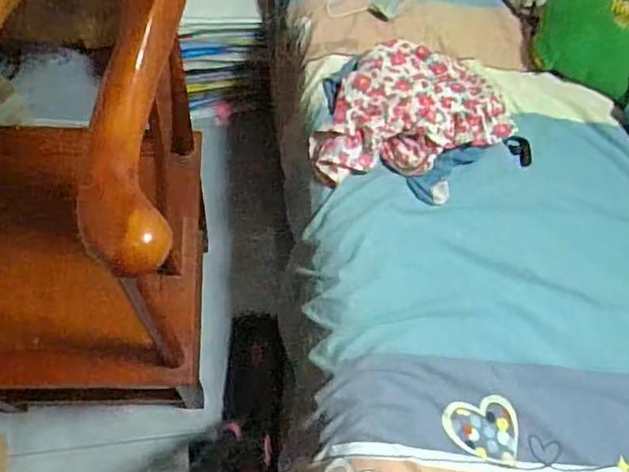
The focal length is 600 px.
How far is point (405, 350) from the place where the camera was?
0.950m

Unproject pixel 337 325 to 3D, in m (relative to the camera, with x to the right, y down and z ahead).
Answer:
(0.037, 0.144, 0.961)

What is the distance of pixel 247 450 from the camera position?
1.275m

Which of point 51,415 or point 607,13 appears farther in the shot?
point 51,415

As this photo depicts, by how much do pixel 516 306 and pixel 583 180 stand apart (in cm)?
31.7

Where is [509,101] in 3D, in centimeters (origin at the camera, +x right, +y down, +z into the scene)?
(38.2, -26.3, 118.4)

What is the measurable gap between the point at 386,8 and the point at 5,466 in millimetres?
1228

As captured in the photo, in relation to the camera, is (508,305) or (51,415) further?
(51,415)

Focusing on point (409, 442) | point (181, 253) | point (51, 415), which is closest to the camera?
point (409, 442)

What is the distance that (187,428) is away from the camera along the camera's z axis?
54.74 inches

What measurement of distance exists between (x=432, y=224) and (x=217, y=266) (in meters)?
0.624

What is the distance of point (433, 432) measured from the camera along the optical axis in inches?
35.92

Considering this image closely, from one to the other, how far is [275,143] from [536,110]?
0.577 meters

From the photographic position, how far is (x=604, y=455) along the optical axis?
909 mm

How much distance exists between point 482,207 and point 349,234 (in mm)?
269

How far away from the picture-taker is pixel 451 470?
87.3 centimetres

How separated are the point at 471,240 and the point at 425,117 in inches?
8.83

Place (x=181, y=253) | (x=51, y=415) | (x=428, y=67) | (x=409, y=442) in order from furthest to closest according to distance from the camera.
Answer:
(x=51, y=415)
(x=428, y=67)
(x=181, y=253)
(x=409, y=442)

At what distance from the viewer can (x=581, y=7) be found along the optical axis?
3.532 ft

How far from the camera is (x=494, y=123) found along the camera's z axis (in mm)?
1042

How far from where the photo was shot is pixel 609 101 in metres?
1.088

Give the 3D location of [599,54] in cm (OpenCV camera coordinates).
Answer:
(51.2, -32.7, 109.1)

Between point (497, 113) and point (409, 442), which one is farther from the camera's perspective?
point (497, 113)
